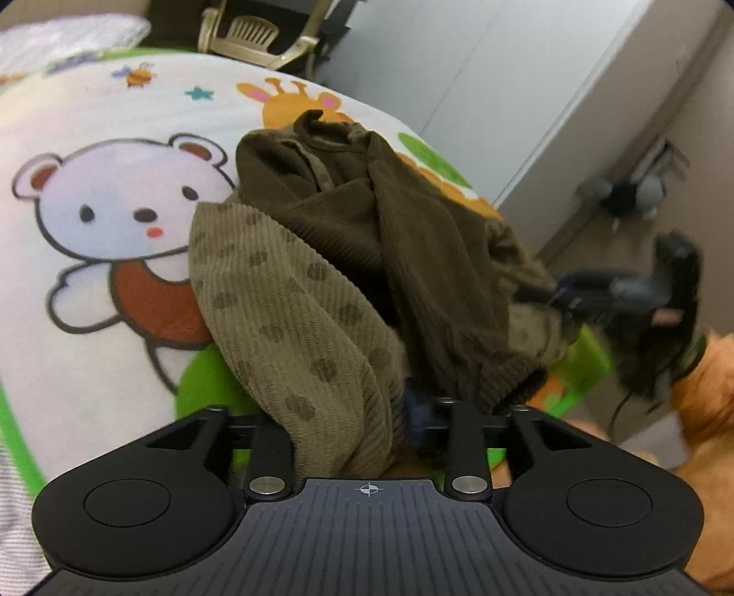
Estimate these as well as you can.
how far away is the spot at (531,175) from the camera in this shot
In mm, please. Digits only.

781

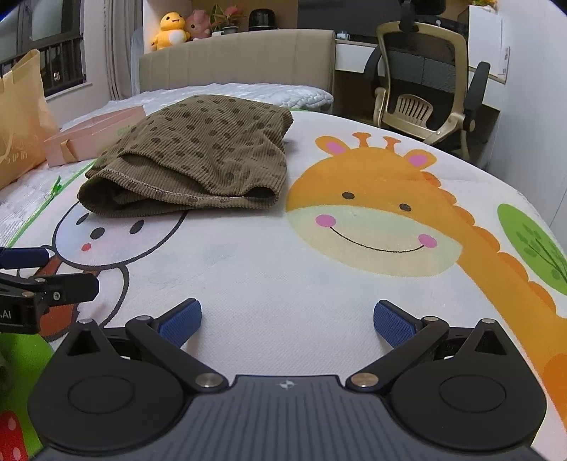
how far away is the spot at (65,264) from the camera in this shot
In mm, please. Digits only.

180

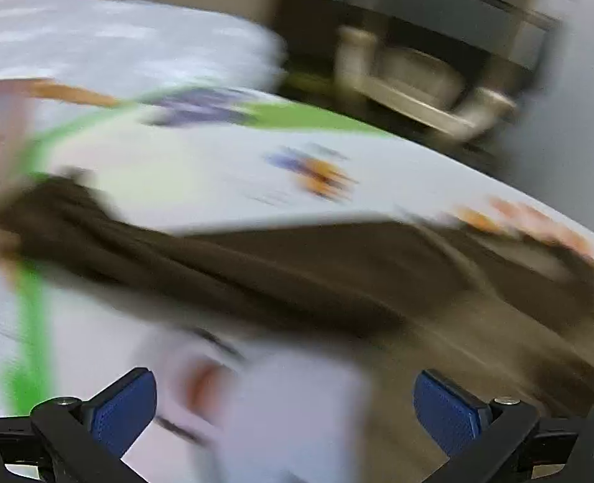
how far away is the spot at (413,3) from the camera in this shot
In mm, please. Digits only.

1179

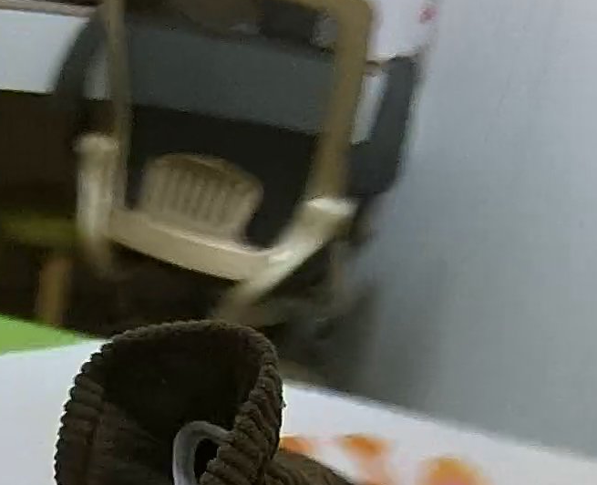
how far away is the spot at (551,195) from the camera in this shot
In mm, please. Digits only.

1040

